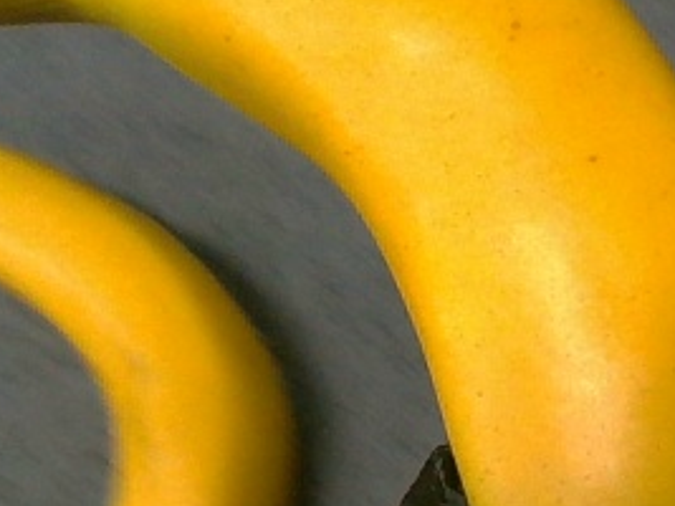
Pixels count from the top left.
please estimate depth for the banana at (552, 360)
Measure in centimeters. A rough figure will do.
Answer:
8 centimeters.
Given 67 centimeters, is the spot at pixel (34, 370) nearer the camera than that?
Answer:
Yep.
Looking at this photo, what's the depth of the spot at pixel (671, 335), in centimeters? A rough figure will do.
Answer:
8 centimeters.
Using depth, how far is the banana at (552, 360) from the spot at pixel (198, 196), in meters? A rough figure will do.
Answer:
0.28 meters.
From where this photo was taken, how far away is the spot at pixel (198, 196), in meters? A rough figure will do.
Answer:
0.35 meters.
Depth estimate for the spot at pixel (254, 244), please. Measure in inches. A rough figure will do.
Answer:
13 inches.
